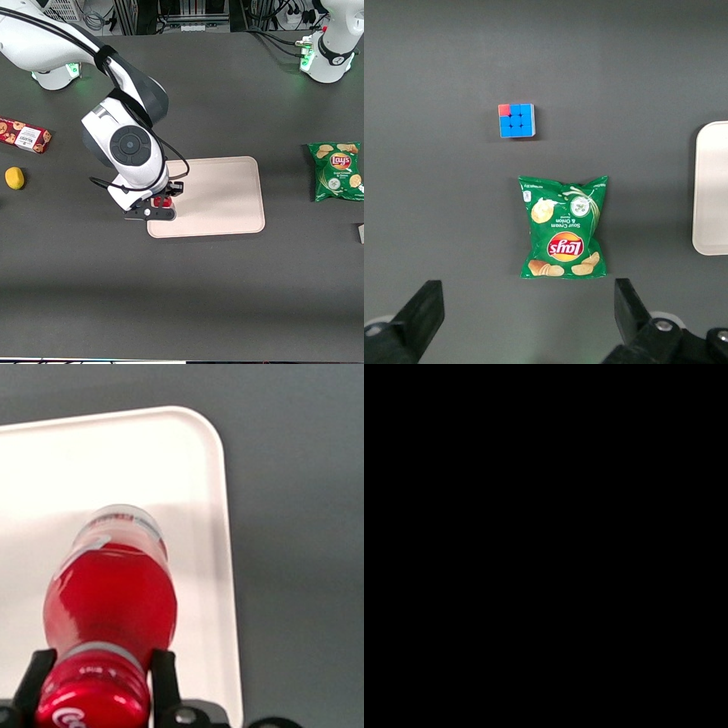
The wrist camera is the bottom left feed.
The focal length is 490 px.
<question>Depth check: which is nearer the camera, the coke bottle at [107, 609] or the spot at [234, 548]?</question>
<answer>coke bottle at [107, 609]</answer>
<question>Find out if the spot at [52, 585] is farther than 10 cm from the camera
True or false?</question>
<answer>True.</answer>
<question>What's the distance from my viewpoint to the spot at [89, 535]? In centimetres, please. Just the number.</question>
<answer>22.1</answer>
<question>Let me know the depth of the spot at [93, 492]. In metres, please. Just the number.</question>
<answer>0.339</answer>
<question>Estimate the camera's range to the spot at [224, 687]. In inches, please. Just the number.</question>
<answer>15.4</answer>
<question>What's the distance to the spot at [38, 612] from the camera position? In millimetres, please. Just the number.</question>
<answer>361</answer>
